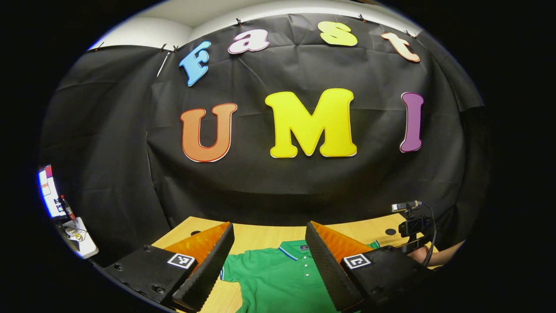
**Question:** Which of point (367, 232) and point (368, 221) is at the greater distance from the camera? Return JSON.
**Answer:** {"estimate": "point (368, 221)"}

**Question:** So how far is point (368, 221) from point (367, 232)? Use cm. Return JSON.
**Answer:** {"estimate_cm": 7.0}

